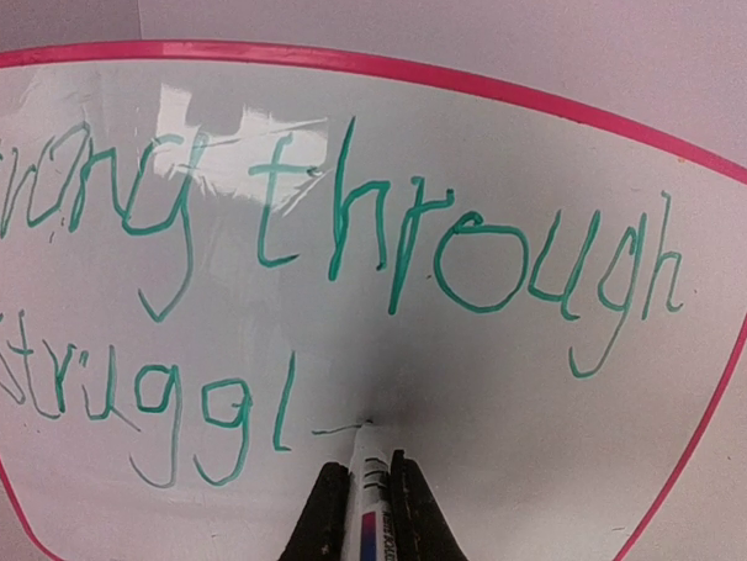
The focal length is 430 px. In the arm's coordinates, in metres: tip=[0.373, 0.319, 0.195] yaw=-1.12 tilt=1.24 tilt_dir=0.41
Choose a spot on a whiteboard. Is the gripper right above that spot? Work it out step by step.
Whiteboard: pixel (499, 389)
Spot straight below the gripper: (376, 478)
Error right in the picture ≈ 0.046 m
Error up in the picture ≈ 0.036 m
Picture right, in the arm's axes = (cos(yaw), sin(yaw)) = (cos(-1.12), sin(-1.12)) = (0.436, -0.900)
Picture up, in the arm's axes = (-sin(yaw), cos(yaw)) = (0.900, 0.436)
Move = error right · picture right + error up · picture up = 0.046 · (0.436, -0.900) + 0.036 · (0.900, 0.436) = (0.052, -0.026) m
Goal = tip + move = (0.373, 0.319) + (0.052, -0.026) = (0.425, 0.293) m
Length of the move = √(0.052² + (-0.026)²) = 0.058 m
Lined up (within 0.02 m)? 0.058 ≥ 0.02, so no
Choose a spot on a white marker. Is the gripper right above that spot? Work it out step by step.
White marker: pixel (374, 502)
Spot straight below the gripper: (376, 478)
Error right in the picture ≈ -0.003 m
Error up in the picture ≈ -0.010 m
Picture right, in the arm's axes = (cos(yaw), sin(yaw)) = (cos(-1.12), sin(-1.12)) = (0.436, -0.900)
Picture up, in the arm's axes = (-sin(yaw), cos(yaw)) = (0.900, 0.436)
Move = error right · picture right + error up · picture up = -0.003 · (0.436, -0.900) + (-0.010) · (0.900, 0.436) = (-0.010, -0.002) m
Goal = tip + move = (0.373, 0.319) + (-0.010, -0.002) = (0.363, 0.317) m
Length of the move = √((-0.010)² + (-0.002)²) = 0.010 m
Lined up (within 0.02 m)? 0.010 < 0.02, so yes
